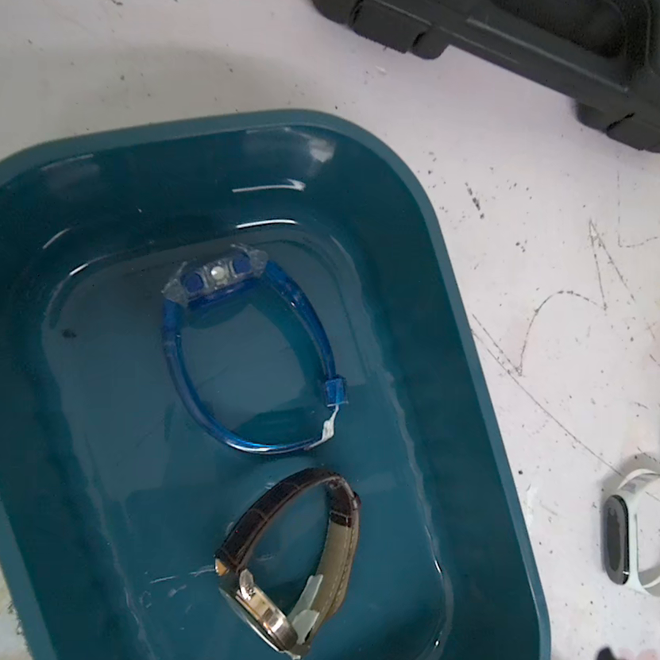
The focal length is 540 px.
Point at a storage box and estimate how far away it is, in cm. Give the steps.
Pixel: (2, 391)
Edge pixels: (4, 576), (495, 416)
Size in pixels = sqrt((495 - 4)**2 + (576 - 416)**2) = 516 px
Real size ~ 16.5 cm
Depth = focal length * real size / size in pixels = 540 * 16.5 / 516 = 17.3 cm
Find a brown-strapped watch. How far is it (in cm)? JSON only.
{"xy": [262, 611], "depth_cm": 20.8}
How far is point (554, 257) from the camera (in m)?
0.31
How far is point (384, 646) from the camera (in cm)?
25.5
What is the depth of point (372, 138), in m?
0.20
